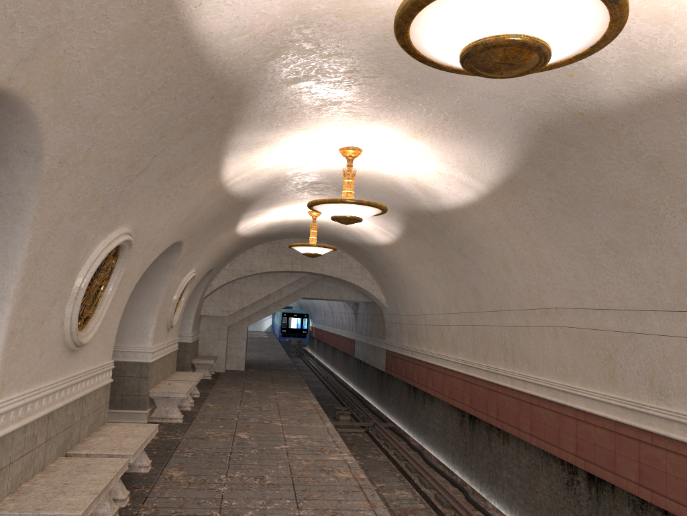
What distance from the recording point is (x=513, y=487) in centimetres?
897

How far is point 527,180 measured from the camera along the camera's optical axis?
20.8ft

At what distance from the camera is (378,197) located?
9916 millimetres

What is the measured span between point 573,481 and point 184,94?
6376 mm

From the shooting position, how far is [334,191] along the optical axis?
398 inches

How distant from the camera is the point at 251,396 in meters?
13.3

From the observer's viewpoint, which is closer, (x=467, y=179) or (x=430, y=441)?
(x=467, y=179)

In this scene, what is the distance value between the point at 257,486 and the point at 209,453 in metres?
1.56

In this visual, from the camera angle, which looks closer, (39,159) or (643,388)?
(39,159)

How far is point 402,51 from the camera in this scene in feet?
15.3

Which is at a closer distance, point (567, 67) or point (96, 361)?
point (567, 67)

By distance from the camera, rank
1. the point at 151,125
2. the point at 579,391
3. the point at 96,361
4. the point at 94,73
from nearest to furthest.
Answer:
the point at 94,73
the point at 151,125
the point at 96,361
the point at 579,391

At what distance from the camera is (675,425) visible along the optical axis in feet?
18.0

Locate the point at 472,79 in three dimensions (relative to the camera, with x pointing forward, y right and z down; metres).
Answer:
(4.99, 1.08, -1.49)

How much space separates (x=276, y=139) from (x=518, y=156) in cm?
259

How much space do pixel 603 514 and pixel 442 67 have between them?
580cm

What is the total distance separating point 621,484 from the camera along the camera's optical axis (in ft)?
20.4

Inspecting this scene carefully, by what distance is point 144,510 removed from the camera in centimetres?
559

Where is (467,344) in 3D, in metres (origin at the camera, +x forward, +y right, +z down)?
(10.94, 2.29, 1.59)

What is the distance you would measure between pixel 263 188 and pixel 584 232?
187 inches

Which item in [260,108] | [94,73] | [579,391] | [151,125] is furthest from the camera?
[579,391]

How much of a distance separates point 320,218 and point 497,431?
5.81 meters

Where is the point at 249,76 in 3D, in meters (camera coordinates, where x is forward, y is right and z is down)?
(4.55, -0.72, -1.38)
